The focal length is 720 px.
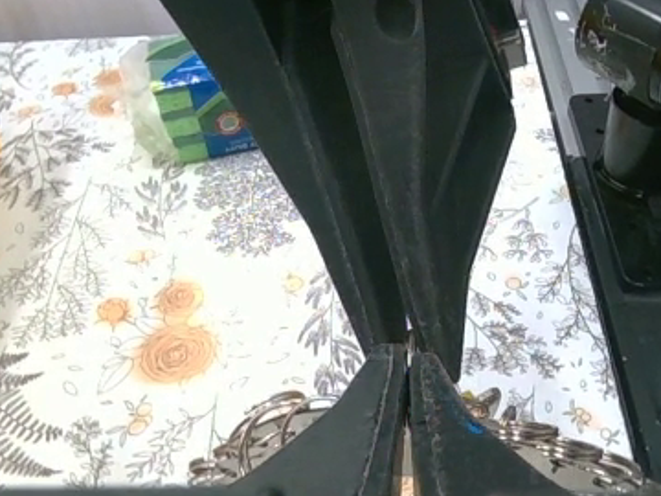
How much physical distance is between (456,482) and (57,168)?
0.523 metres

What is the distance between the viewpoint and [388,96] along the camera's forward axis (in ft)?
0.484

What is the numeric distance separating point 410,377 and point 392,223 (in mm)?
37

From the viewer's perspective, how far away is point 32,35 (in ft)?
2.424

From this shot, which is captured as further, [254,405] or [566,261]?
[566,261]

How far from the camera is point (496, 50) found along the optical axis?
0.567ft

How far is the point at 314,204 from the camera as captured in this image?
0.529 ft

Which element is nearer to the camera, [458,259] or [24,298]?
[458,259]

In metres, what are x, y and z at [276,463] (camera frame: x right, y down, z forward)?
(-0.006, 0.026, 0.087)

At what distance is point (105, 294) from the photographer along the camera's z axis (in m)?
0.447

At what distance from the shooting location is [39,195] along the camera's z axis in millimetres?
527

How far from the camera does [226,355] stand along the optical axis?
0.400 m

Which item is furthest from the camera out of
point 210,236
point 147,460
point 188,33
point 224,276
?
point 210,236

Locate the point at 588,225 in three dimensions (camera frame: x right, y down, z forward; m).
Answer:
(0.163, -0.015, 0.440)

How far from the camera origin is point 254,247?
1.517ft

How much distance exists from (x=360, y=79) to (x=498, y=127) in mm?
49

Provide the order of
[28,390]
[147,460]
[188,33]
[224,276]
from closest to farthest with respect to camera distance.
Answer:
[188,33]
[147,460]
[28,390]
[224,276]

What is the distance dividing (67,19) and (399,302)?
2.156 feet

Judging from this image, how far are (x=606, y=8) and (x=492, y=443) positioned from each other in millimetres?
347

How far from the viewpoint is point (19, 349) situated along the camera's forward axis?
0.422 meters

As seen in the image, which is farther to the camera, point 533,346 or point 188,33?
point 533,346

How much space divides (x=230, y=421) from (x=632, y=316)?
22.5 cm

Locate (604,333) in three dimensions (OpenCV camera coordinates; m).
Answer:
(0.153, 0.047, 0.385)
